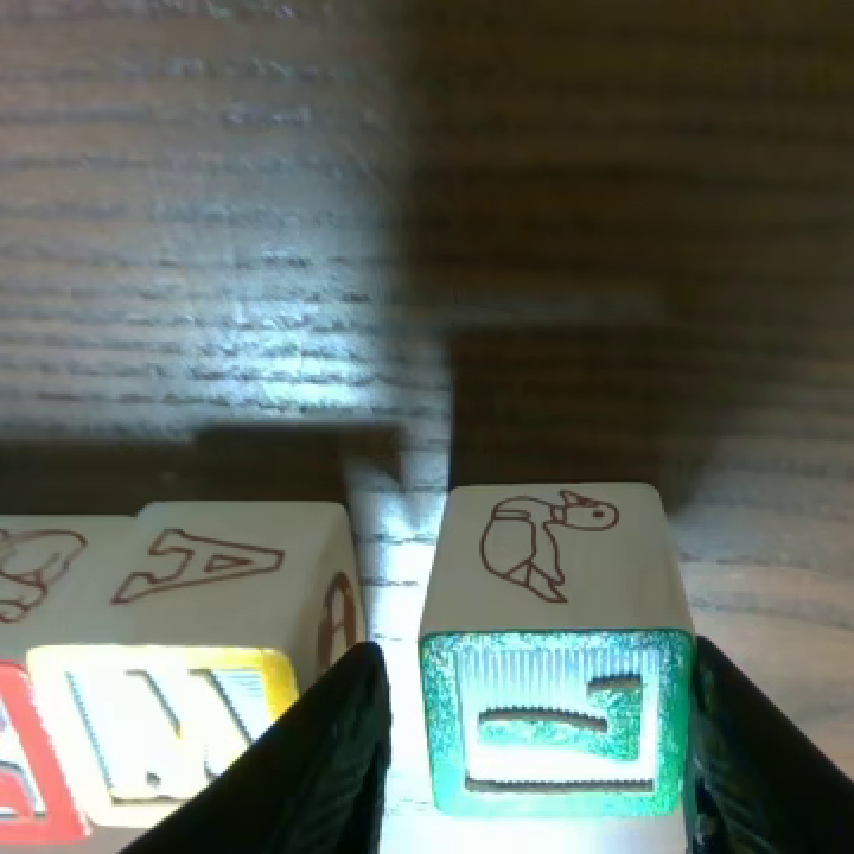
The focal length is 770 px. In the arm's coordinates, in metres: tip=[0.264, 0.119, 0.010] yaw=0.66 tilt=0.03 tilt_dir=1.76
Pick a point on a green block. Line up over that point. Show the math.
Green block: pixel (551, 710)
Where the gripper would land: (517, 706)
Error right in the picture ≈ 0.004 m
Error up in the picture ≈ 0.006 m
Picture right, in the arm's axes = (cos(yaw), sin(yaw)) = (cos(0.66), sin(0.66)) = (0.790, 0.613)
Picture up, in the arm's axes = (-sin(yaw), cos(yaw)) = (-0.613, 0.790)
Move = error right * picture right + error up * picture up = 0.004 * (0.790, 0.613) + 0.006 * (-0.613, 0.790) = (-0.001, 0.007) m
Target = tip + move = (0.264, 0.119) + (-0.001, 0.007) = (0.263, 0.126) m
Distance to move = sqrt((-0.001)^2 + 0.007^2) = 0.007 m
Lined up to begin with (within 0.02 m)? 0.007 < 0.02, so yes
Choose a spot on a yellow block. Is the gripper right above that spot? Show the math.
Yellow block: pixel (195, 710)
Where the gripper would land: (517, 706)
Error right in the picture ≈ -0.037 m
Error up in the picture ≈ 0.005 m
Picture right, in the arm's axes = (cos(yaw), sin(yaw)) = (cos(0.66), sin(0.66)) = (0.790, 0.613)
Picture up, in the arm's axes = (-sin(yaw), cos(yaw)) = (-0.613, 0.790)
Move = error right * picture right + error up * picture up = -0.037 * (0.790, 0.613) + 0.005 * (-0.613, 0.790) = (-0.032, -0.019) m
Target = tip + move = (0.264, 0.119) + (-0.032, -0.019) = (0.232, 0.100) m
Distance to move = sqrt((-0.032)^2 + (-0.019)^2) = 0.037 m
Lined up (within 0.02 m)? 0.037 >= 0.02, so no
